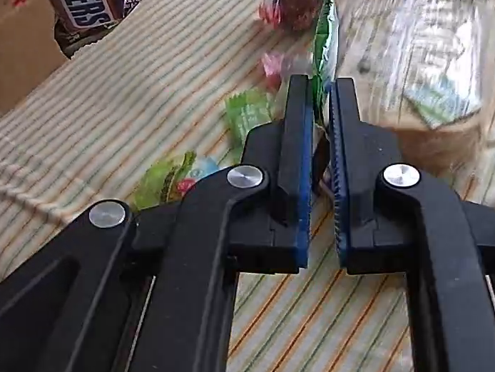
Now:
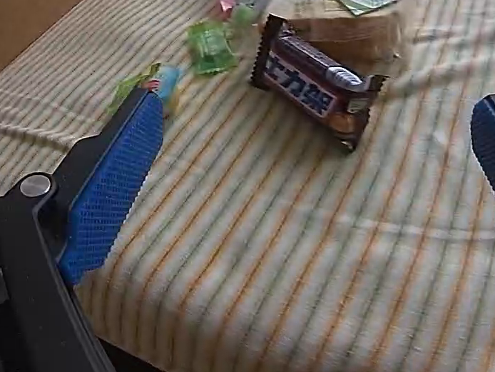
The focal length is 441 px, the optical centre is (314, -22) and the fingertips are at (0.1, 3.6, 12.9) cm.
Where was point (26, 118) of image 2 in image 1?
[37, 186]
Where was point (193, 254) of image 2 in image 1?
out of view
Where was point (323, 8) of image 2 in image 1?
[397, 117]
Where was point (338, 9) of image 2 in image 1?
[412, 117]
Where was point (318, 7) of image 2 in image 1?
[391, 116]
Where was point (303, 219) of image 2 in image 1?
[358, 358]
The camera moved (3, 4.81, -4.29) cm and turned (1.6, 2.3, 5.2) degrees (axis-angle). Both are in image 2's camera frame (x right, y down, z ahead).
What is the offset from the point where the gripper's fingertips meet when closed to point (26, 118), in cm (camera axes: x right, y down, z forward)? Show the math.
Match in image 1: (37, 186)
Lens distortion: too large to triangulate
Depth by eye ≈ 22.6 cm
Right of the camera ≈ -18.3 cm
Down from the camera ≈ 8.9 cm
From the fingertips = (right, down, depth) - fingertips = (-18.3, 8.9, 22.6) - (0.1, 3.6, 12.9) = (-18.4, 5.3, 9.7) cm
Between the fingers? no
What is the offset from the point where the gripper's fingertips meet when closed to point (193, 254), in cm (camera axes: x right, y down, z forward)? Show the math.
Match in image 1: out of view, so can't triangulate
Depth by eye ≈ 14.9 cm
Right of the camera ≈ -4.9 cm
Down from the camera ≈ 11.2 cm
From the fingertips = (right, down, depth) - fingertips = (-4.9, 11.2, 14.9) - (0.1, 3.6, 12.9) = (-5.0, 7.6, 2.0) cm
Between the fingers? no
